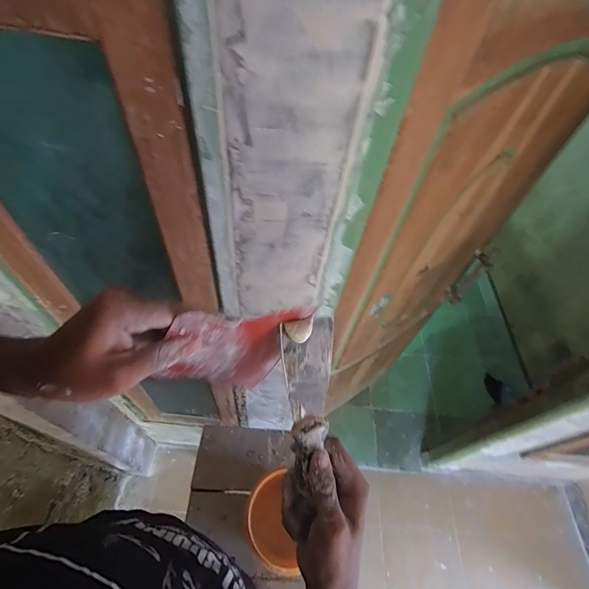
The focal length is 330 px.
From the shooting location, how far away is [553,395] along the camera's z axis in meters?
1.01

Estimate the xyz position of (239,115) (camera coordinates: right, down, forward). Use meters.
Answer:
(-0.062, -0.200, 0.367)

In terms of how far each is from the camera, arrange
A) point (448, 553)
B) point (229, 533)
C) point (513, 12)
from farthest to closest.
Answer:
point (448, 553) → point (229, 533) → point (513, 12)

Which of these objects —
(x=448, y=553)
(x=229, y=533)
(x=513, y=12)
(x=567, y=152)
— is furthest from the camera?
(x=567, y=152)

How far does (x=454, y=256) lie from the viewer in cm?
107.2

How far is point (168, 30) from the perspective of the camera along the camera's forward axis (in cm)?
31.3

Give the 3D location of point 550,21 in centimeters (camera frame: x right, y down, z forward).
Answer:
(35.9, -38.2, 46.1)

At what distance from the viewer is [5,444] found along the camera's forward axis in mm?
877

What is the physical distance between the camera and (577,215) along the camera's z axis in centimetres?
196.3

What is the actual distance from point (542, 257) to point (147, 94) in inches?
98.31

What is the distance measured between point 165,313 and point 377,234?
1.677 ft

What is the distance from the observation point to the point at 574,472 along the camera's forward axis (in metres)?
1.60

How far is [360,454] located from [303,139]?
6.148 feet

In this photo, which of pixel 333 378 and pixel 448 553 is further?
pixel 448 553

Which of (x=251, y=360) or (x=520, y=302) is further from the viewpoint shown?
(x=520, y=302)

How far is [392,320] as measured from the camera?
124.4 centimetres

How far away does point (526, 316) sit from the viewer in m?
2.14

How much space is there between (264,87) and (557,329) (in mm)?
2202

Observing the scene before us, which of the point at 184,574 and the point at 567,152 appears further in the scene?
the point at 567,152

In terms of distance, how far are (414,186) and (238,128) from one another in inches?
14.26

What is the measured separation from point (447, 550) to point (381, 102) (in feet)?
6.88

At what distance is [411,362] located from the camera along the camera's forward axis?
207.2cm

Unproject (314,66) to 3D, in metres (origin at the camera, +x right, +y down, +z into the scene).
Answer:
(0.019, -0.225, 0.325)
